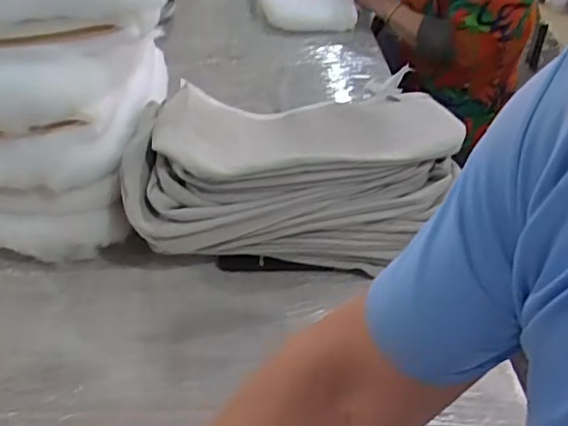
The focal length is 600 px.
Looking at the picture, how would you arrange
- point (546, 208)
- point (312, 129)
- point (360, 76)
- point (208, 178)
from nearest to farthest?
1. point (546, 208)
2. point (208, 178)
3. point (312, 129)
4. point (360, 76)

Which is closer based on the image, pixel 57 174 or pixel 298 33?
pixel 57 174

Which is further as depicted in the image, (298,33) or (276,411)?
(298,33)

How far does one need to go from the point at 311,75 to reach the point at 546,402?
3.439 ft

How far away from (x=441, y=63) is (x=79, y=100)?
0.930m

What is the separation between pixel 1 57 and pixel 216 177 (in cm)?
30.3

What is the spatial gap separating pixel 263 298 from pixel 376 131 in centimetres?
29.4

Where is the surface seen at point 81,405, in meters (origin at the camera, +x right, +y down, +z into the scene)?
(-0.231, 0.220, 0.687)

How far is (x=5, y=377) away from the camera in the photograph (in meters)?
0.713

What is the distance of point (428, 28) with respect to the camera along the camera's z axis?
136.6cm

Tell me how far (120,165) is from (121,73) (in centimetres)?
12.8

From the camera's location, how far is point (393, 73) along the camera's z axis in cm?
124.6

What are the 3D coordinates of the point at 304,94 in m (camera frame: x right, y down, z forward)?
(0.043, -0.247, 1.253)

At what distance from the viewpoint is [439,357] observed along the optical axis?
14.15 inches

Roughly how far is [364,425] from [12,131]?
1.916 feet

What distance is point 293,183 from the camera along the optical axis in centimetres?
78.8

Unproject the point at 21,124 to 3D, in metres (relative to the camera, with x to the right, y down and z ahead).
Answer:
(-0.330, -0.112, 0.758)

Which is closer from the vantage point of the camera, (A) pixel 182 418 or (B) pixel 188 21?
(A) pixel 182 418

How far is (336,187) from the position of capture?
80.2 centimetres

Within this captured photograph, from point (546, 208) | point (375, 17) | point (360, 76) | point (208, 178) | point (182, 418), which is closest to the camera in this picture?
point (546, 208)

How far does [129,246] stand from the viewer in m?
0.858

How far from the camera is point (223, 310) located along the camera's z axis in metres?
0.810

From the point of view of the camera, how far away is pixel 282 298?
82.2 cm
